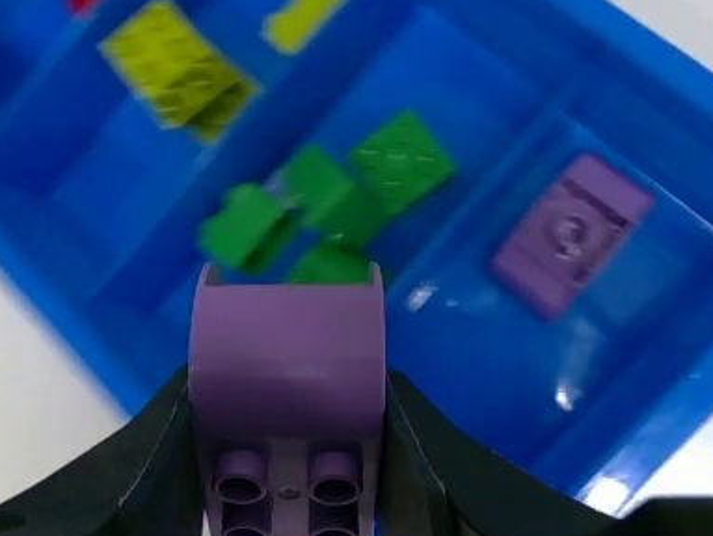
The purple lego at (291,369) and pixel (592,443) are 15.6 cm apart.
Measured from the camera, the purple lego at (291,369) is 11.7 cm away.
The z-distance from the camera to pixel (123,209) is 33.2 cm.
The z-distance from the camera to pixel (138,455) is 9.4 cm.
